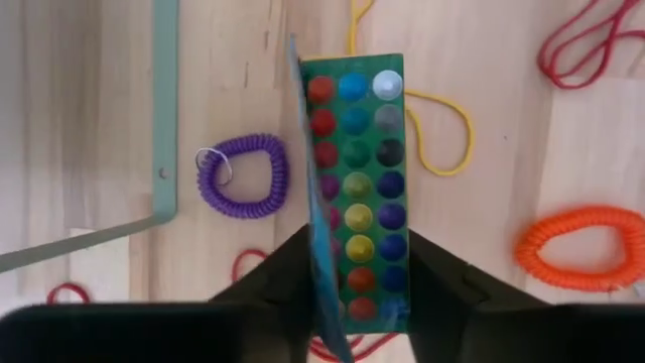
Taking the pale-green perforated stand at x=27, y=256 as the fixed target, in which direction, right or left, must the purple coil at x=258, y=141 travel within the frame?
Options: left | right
left
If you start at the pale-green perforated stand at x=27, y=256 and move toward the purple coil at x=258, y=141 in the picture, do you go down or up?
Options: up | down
up
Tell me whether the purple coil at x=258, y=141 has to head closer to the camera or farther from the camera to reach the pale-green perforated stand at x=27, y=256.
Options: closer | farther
closer
